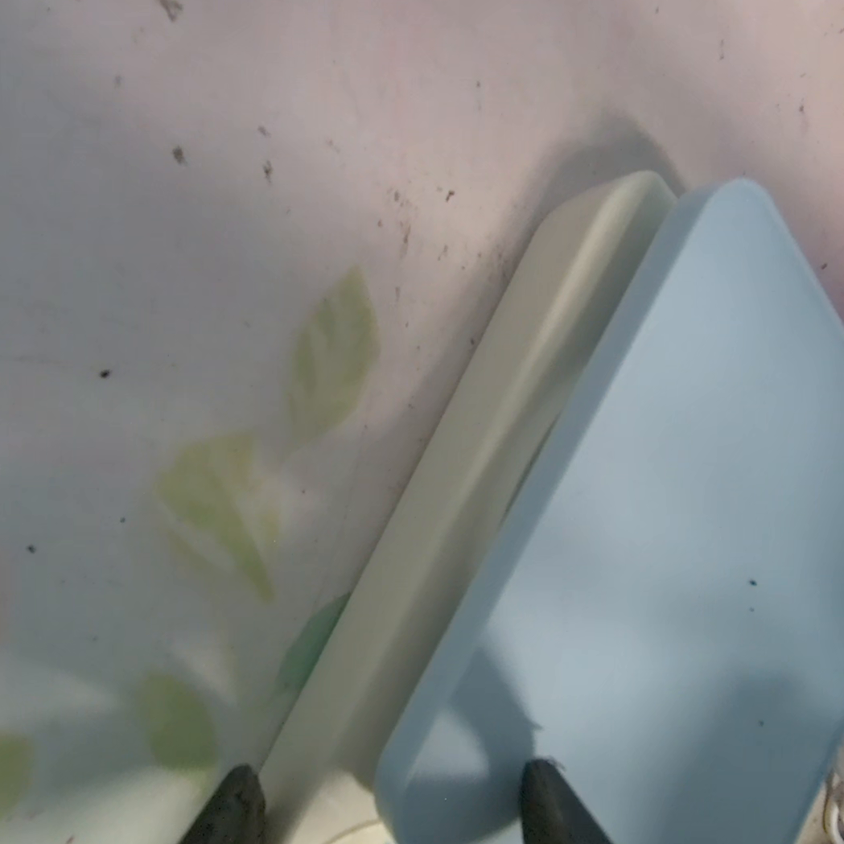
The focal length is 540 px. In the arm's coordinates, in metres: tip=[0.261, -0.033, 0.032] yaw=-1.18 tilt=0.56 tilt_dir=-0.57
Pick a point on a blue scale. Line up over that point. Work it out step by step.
Blue scale: pixel (680, 533)
Where the gripper would land: (391, 770)
Offset right in the image ≈ 0.058 m
Offset up in the image ≈ 0.036 m
Image right, in the arm's axes = (cos(yaw), sin(yaw)) = (cos(-1.18), sin(-1.18)) = (0.381, -0.925)
Image up, in the arm's axes = (-sin(yaw), cos(yaw)) = (0.925, 0.381)
Move = offset right × image right + offset up × image up = 0.058 × (0.381, -0.925) + 0.036 × (0.925, 0.381) = (0.055, -0.040) m
New position = tip + move = (0.261, -0.033) + (0.055, -0.040) = (0.316, -0.073) m
Length of the move = √(0.055² + (-0.040)²) = 0.068 m
Lined up before moving (within 0.02 m)? 0.068 ≥ 0.02, so no
